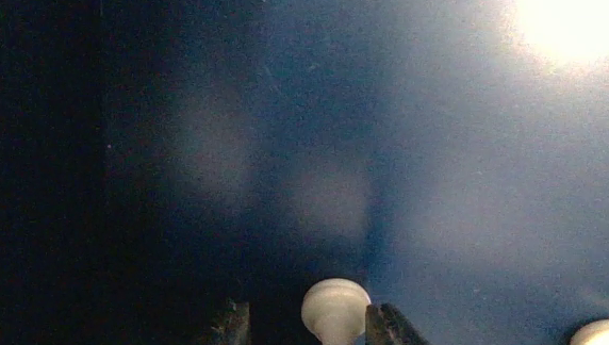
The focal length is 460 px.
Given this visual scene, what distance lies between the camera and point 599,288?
9.9 cm

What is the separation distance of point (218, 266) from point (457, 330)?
5.8cm

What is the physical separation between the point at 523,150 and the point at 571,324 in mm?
49

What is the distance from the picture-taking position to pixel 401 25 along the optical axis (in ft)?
0.239

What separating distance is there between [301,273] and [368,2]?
60 mm

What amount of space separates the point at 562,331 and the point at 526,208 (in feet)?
0.124

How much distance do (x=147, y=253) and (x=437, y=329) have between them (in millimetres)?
70

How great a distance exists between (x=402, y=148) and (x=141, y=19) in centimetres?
5.1

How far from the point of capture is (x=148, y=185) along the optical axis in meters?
0.095

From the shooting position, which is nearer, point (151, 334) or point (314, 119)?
point (314, 119)

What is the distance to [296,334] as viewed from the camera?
114mm

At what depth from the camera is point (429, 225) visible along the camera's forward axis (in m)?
0.094

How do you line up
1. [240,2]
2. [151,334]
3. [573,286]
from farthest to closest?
1. [151,334]
2. [573,286]
3. [240,2]

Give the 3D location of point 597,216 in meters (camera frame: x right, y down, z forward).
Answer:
(0.056, 0.008, 0.089)

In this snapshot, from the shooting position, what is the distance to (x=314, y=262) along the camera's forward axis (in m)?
0.102

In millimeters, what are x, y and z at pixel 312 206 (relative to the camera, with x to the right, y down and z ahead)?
(2, 7, 94)

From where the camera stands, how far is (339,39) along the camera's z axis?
2.95 inches

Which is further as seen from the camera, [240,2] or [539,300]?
[539,300]

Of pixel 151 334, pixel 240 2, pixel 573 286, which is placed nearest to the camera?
pixel 240 2

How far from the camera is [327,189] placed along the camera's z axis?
91 millimetres

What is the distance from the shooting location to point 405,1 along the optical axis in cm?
7.1

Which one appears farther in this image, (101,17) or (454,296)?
(454,296)

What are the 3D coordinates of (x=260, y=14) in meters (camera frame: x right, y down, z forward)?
(-0.007, -0.026, 0.074)
